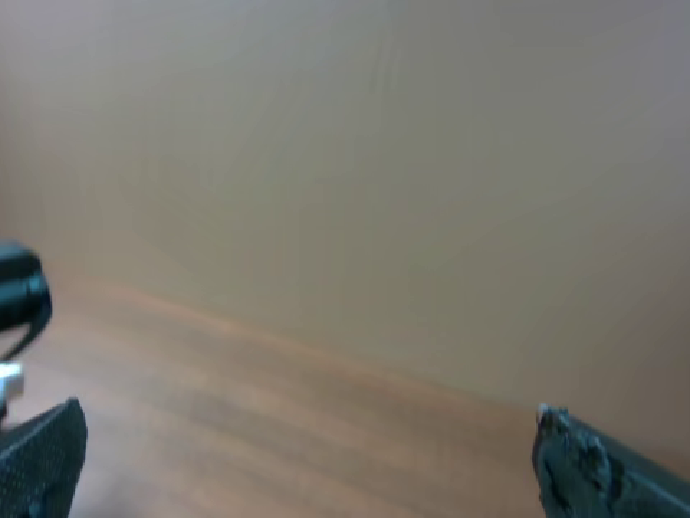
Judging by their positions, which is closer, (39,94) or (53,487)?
(53,487)

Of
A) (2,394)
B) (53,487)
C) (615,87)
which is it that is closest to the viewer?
(53,487)

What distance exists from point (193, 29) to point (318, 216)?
308mm

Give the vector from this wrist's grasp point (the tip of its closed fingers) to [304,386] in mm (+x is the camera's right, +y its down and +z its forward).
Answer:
(-48, 132, 516)

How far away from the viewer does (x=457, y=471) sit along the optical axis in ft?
1.69

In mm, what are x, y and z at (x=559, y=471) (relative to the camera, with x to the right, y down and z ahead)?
(40, 39, 89)

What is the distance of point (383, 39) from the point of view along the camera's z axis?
0.56 m

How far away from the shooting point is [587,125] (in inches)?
20.47

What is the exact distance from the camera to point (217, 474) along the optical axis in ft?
1.48

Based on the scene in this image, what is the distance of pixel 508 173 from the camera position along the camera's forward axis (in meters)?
0.56

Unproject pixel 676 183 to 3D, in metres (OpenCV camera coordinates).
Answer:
(0.347, -0.079, 0.512)

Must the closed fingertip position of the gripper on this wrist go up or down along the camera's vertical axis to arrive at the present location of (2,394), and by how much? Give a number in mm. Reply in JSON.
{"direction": "down", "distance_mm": 79}

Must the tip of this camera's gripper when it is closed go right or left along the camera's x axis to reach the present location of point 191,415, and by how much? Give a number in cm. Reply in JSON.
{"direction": "left", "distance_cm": 17.0}

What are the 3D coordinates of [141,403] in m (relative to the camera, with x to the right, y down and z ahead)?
(-0.239, 0.169, 0.529)

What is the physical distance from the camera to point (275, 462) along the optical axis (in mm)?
479

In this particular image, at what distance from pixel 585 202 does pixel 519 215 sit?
0.229ft

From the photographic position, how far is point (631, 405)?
0.60m

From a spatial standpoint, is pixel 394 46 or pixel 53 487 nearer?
pixel 53 487

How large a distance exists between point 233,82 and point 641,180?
508mm

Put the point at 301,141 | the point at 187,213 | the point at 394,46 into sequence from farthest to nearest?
the point at 187,213 → the point at 301,141 → the point at 394,46

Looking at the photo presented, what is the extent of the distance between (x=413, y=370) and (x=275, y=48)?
0.48 meters

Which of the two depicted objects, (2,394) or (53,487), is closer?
(53,487)

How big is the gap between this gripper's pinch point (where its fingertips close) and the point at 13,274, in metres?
0.34

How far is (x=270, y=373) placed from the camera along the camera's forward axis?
2.055 feet

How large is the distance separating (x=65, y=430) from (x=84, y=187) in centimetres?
80.3

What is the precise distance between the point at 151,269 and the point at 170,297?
2.21 inches

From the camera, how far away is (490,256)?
1.946 ft
